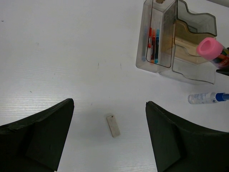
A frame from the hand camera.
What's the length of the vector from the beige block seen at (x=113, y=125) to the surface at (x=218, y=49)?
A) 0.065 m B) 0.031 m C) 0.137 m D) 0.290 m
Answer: D) 0.290 m
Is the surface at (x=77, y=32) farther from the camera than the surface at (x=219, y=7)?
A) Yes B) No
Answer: B) No
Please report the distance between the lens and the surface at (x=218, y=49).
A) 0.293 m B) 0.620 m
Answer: A) 0.293 m
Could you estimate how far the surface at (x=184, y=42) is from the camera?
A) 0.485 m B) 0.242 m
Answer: A) 0.485 m
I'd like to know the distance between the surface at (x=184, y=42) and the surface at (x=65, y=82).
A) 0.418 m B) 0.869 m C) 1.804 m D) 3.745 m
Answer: A) 0.418 m
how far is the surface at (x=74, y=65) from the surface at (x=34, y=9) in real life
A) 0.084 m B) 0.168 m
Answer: B) 0.168 m
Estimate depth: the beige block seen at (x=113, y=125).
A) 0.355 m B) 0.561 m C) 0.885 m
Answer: A) 0.355 m
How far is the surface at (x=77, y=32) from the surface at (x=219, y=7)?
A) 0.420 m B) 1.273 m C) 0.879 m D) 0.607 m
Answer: D) 0.607 m
